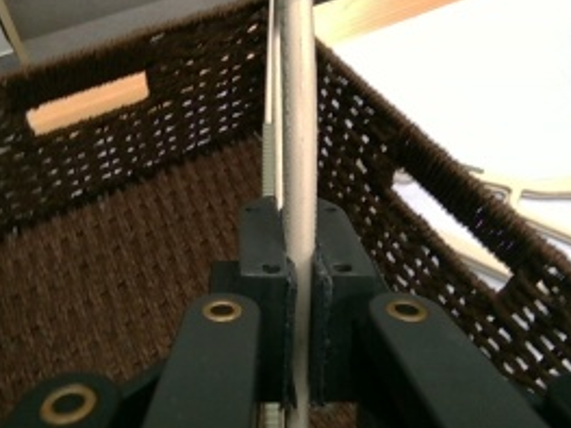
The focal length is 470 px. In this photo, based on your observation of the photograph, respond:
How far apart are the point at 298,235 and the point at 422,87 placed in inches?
15.86

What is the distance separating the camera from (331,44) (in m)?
0.513

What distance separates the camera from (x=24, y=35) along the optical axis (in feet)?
4.684

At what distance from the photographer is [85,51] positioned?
262mm

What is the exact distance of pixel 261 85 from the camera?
362 millimetres

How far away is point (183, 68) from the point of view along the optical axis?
0.310 metres

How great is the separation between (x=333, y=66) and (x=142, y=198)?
0.546 feet

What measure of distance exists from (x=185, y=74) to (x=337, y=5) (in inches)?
12.38

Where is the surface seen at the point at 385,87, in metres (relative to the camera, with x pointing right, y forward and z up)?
(0.092, 0.447, 0.117)

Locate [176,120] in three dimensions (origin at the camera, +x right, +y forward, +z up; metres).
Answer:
(-0.080, 0.338, 0.068)

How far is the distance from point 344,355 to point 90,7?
1766 millimetres

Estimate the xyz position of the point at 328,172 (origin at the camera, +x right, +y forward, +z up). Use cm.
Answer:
(2.8, 32.2, 2.8)

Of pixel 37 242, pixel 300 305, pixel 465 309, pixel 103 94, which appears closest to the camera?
pixel 300 305

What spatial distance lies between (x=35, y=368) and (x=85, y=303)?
0.047m

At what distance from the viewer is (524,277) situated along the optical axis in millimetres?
216

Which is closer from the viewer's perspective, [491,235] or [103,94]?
[491,235]

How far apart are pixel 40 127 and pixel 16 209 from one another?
10.4 cm

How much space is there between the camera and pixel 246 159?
1.224 feet

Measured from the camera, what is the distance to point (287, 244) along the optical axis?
88 millimetres

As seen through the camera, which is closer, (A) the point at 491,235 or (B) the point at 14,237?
(A) the point at 491,235

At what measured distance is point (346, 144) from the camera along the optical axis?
291mm

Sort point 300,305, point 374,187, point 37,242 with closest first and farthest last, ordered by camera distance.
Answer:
point 300,305 < point 374,187 < point 37,242

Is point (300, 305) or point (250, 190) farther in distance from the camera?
point (250, 190)
